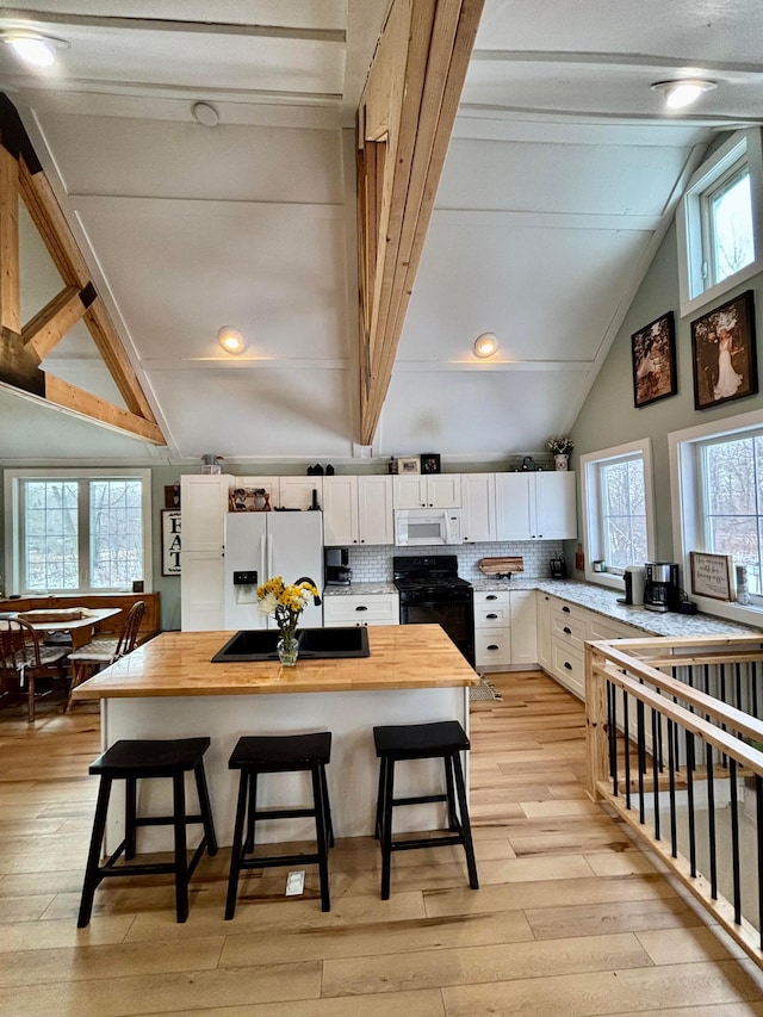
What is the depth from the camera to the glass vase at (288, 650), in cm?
219.9
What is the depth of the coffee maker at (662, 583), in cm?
314.8
